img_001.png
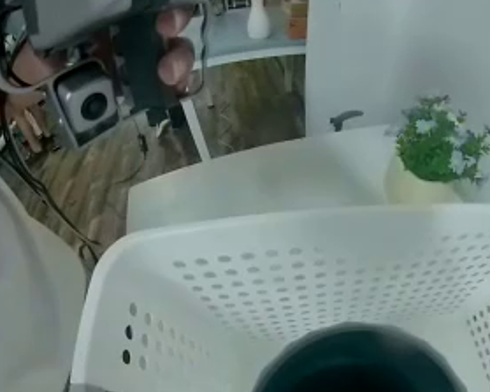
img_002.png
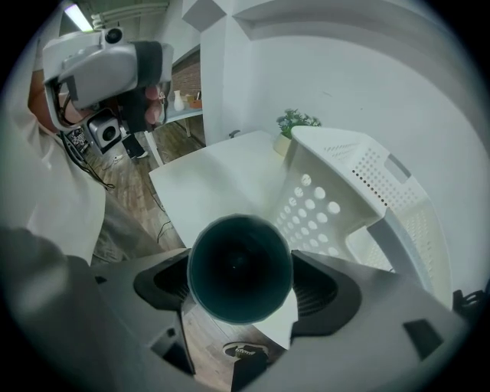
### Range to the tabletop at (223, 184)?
35.5 centimeters

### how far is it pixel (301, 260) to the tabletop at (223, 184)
31.7 centimeters

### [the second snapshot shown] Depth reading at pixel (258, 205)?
31.8 centimeters

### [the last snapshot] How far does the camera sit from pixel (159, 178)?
34.4 centimeters

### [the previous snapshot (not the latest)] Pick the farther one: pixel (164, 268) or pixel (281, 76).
pixel (281, 76)

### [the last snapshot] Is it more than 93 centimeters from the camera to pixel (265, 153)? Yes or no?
no

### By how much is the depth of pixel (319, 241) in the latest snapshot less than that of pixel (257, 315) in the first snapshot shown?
15.0 centimeters

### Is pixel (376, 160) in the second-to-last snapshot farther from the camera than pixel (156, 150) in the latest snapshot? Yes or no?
no

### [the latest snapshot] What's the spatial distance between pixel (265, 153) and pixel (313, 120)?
25.2 centimeters

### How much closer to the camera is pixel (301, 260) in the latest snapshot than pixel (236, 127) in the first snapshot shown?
234.1 centimeters

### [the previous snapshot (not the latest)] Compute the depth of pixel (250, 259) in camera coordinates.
19.5 centimeters

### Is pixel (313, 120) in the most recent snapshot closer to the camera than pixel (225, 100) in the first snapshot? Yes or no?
yes

